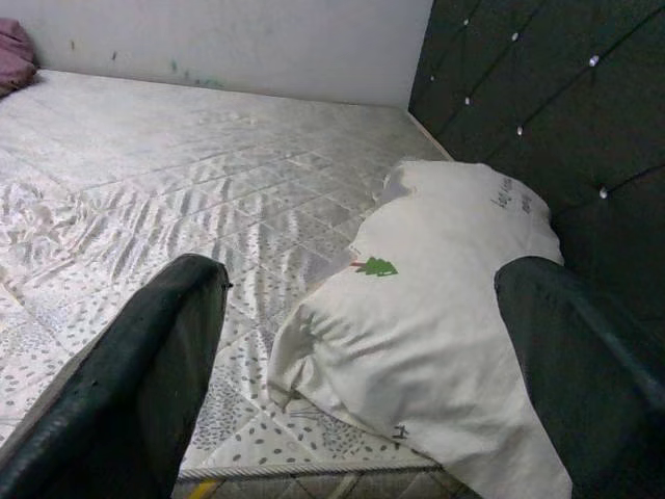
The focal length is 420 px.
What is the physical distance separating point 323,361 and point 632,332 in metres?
0.439

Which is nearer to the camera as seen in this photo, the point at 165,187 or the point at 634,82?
the point at 634,82

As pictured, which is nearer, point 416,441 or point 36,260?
point 416,441

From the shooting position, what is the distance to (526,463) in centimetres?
42.0

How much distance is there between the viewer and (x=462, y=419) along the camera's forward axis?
1.413 ft

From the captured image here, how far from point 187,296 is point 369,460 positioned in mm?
437

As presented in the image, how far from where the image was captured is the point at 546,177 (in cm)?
85.7

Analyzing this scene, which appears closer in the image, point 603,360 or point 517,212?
point 603,360

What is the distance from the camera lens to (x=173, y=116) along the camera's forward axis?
1173 millimetres

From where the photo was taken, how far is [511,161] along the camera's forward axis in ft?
3.159

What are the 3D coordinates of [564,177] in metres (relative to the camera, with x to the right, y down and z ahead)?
(0.450, -0.136, 0.812)

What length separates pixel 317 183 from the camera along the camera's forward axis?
3.180 feet

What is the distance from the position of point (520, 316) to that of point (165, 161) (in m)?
0.972

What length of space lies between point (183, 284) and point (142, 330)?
0.050 feet

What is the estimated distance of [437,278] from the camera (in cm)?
48.9

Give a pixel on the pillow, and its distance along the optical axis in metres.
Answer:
(447, 303), 0.464 metres

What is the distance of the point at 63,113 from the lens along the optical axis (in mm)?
1081

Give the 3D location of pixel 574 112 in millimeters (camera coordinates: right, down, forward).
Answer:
(458, -255, 794)
